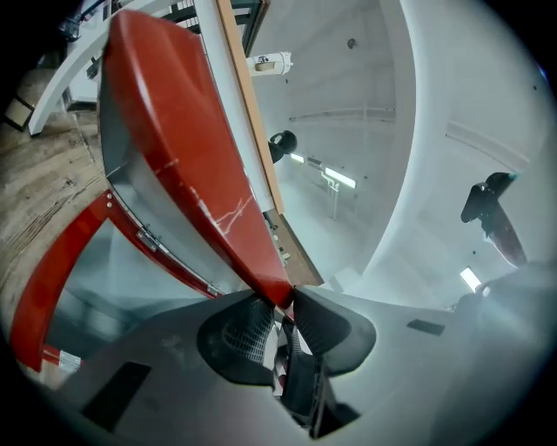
If I'm looking through this camera, how far away is the spot at (385,197)? Give it in m. A rough figure will do.
1.4 m
If I'm looking through this camera, how far away is the spot at (365,179)? Give it in m. A rough figure will do.
2.9 m
If I'm looking through this camera, how far away is the spot at (293,119)? Give it in m. A rough figure will do.
5.0 m
If I'm looking through this camera, how far away is the spot at (300,254)? Give it in m. A rough figure will do.
3.6 m
